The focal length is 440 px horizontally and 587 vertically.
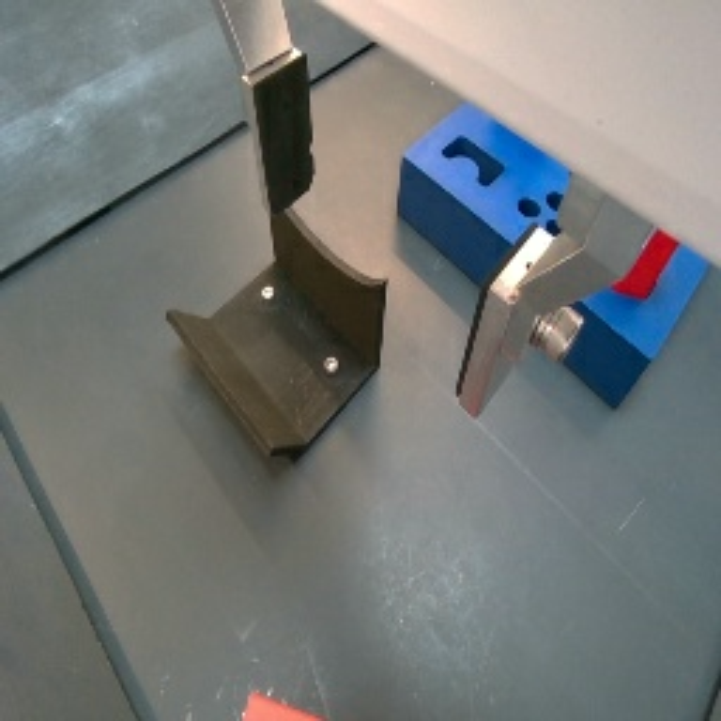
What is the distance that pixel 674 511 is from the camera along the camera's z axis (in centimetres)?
29.8

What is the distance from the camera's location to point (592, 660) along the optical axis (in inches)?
10.12

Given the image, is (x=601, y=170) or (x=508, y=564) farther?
(x=508, y=564)

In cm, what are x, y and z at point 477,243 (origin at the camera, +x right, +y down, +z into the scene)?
(10.4, -7.3, 36.5)

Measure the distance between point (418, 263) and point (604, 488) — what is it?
199 mm

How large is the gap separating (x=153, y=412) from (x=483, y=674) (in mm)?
258

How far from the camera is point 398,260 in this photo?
0.40 meters

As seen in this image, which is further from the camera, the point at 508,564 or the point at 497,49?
the point at 508,564

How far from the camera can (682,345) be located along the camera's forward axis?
0.36 m

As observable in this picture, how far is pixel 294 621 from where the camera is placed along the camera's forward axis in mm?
264

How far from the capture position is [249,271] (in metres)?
0.39

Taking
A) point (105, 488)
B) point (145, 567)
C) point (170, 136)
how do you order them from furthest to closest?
point (170, 136), point (105, 488), point (145, 567)

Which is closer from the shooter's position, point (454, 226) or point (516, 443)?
point (516, 443)

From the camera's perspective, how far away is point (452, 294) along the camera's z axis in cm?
38.1

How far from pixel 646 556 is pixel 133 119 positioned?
1.662ft

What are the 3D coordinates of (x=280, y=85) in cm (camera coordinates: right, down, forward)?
(-2.4, -6.8, 14.4)

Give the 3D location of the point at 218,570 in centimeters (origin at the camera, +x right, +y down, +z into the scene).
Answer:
(-8.5, 9.9, 27.6)

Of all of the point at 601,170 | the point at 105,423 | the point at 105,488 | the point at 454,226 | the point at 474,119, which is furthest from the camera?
the point at 474,119

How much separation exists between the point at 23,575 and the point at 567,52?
12.36 inches

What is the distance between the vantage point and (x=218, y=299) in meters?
0.37

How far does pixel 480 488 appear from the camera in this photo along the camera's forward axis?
0.30m

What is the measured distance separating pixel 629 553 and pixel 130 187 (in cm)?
47.4

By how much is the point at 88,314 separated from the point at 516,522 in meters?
0.35
